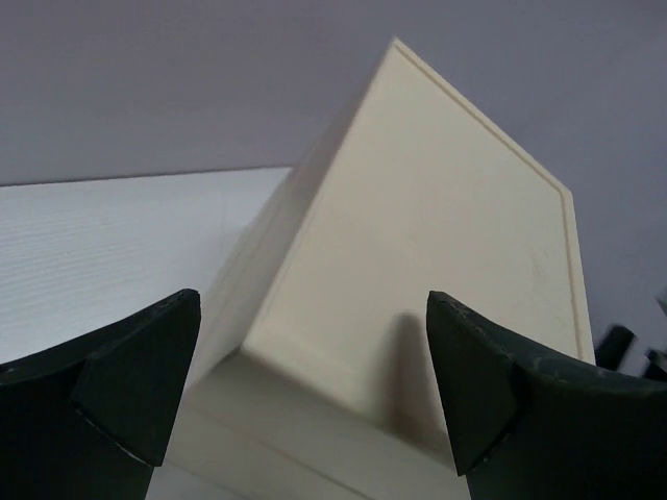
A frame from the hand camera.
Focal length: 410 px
Estimate the distance between the camera and pixel (x=375, y=424). Measure in mm. Reply in plain English.

Looking through the camera, pixel (x=375, y=424) is about 129 millimeters away.

Pixel (x=375, y=424) from pixel (x=169, y=29), distance in mm? Reply in plain English.

From pixel (x=375, y=424) to pixel (x=169, y=29) it is 274 millimeters.

Depth estimate for pixel (x=165, y=398), please. Measure in mm. Reply in plain English.

Pixel (x=165, y=398) has a depth from the camera of 119 millimeters.

What is the depth value of pixel (x=97, y=123) in mm? Reply in plain English.

Pixel (x=97, y=123) is at a depth of 314 millimeters.

what is distance of pixel (x=169, y=29) to the camera
Measure in mm. Reply in plain English.

The distance from the camera to pixel (x=169, y=29) is 269 millimeters.

What depth does the camera see pixel (x=585, y=226) at in mm? Reply in plain English.

The range from the camera to pixel (x=585, y=226) is 711 millimeters.

